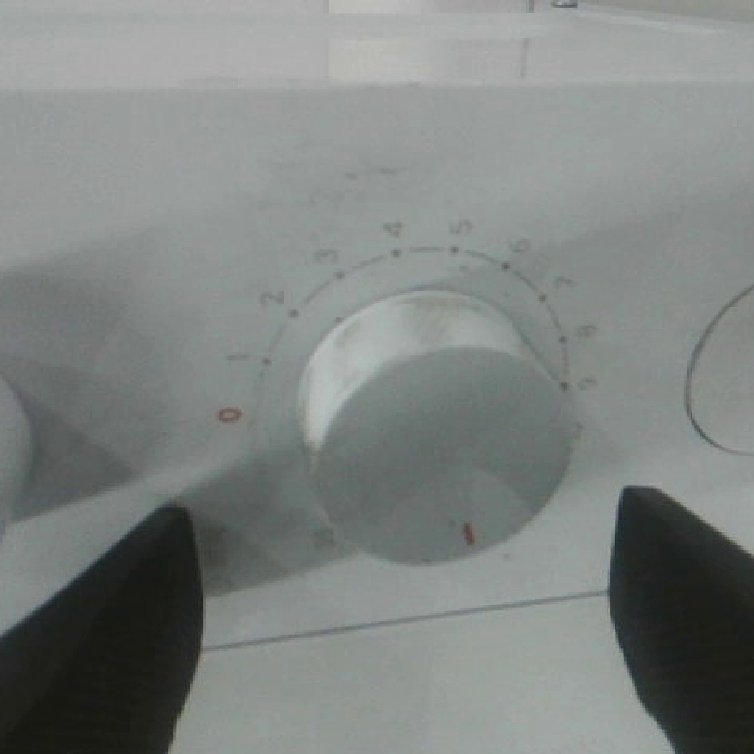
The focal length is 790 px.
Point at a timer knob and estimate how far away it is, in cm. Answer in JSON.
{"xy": [439, 430], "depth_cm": 10.6}
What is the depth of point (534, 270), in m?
0.116
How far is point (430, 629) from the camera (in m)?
0.144
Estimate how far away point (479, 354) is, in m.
0.102
